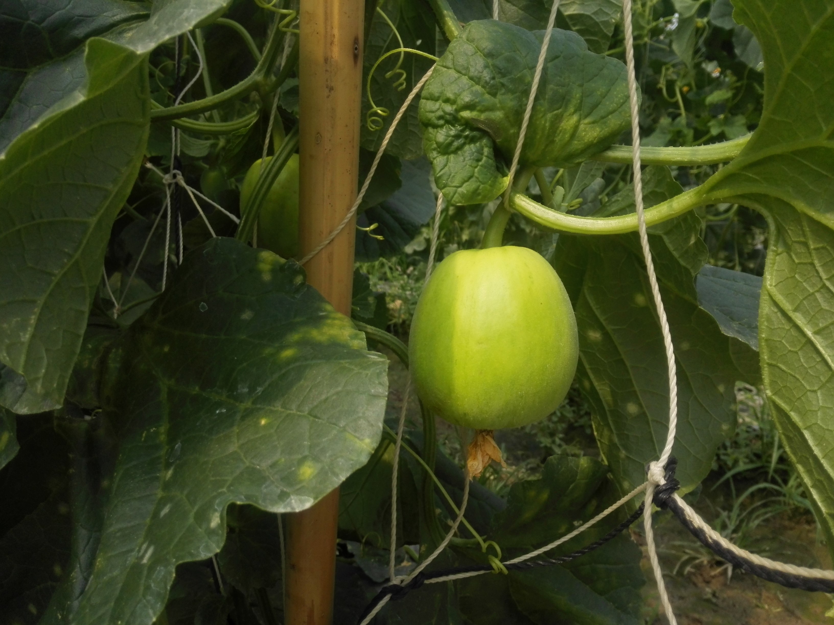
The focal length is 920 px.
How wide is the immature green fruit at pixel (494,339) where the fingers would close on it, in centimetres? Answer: Approx. 8 centimetres
